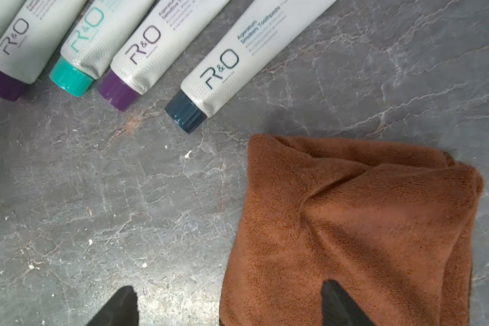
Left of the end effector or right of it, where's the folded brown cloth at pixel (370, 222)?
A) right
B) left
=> A)
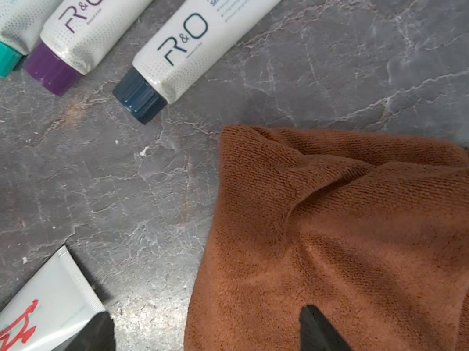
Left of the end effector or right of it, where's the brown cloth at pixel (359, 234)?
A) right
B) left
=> A)
